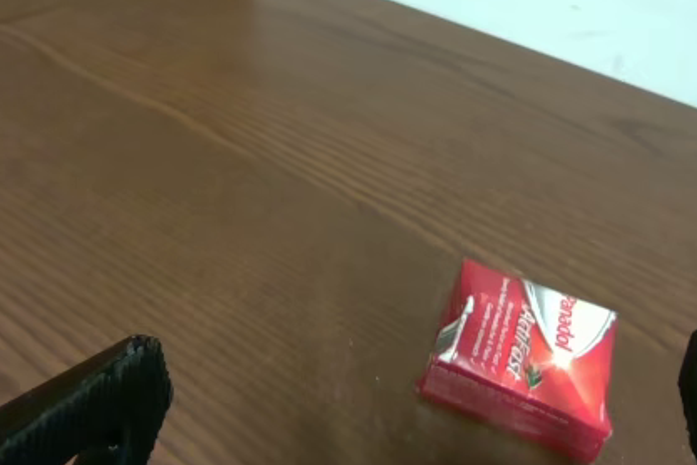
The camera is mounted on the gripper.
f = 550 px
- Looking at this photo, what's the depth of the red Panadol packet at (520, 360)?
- About 25 cm
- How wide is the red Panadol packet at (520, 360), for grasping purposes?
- About 8 cm
